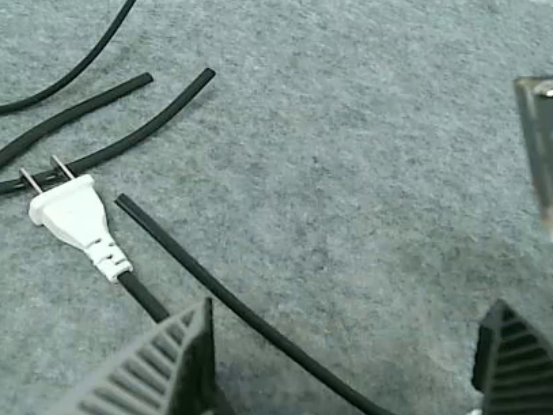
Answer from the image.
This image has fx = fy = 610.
- the surface at (391, 138) distance from the surface at (415, 323): 8.2 cm
- camera range gap the surface at (391, 138) over the surface at (185, 251): 5.7 cm
- depth to the surface at (306, 65): 26.4 cm
- deeper object, the surface at (287, 403) vs the surface at (508, 396): the surface at (287, 403)
- measured distance the surface at (508, 396) to the surface at (185, 251): 11.9 cm
